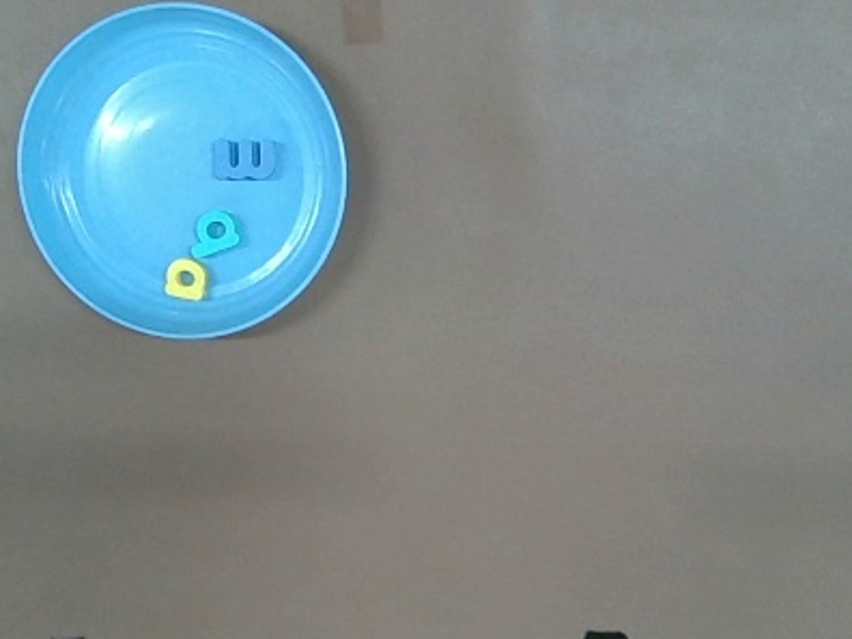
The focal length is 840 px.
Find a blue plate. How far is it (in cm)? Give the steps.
Location: (119, 220)
Opposite edges: (181, 3), (181, 338)
Span in the image = 338 - 3 = 335 px
True span ≈ 19.8 cm
Depth = focal length * true span / span in the image = 840 * 19.8 / 335 = 49.6 cm
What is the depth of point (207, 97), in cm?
50.8
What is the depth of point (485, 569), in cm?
56.2
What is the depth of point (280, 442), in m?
0.549
